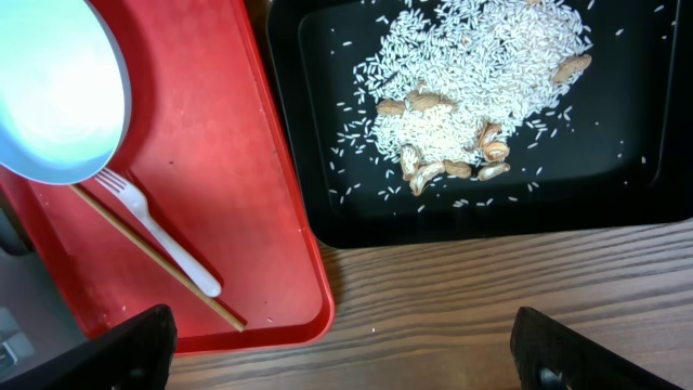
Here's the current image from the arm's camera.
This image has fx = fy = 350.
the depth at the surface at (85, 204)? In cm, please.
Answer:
About 35.1 centimetres from the camera.
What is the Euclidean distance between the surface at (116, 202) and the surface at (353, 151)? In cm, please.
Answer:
Around 24.3 centimetres, point to point.
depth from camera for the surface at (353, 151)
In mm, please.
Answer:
That's 285 millimetres.
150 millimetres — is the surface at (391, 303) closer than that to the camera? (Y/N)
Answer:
N
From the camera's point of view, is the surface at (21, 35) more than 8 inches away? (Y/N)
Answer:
Y
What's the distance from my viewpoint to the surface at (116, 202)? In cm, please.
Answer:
Close to 34.4 centimetres.
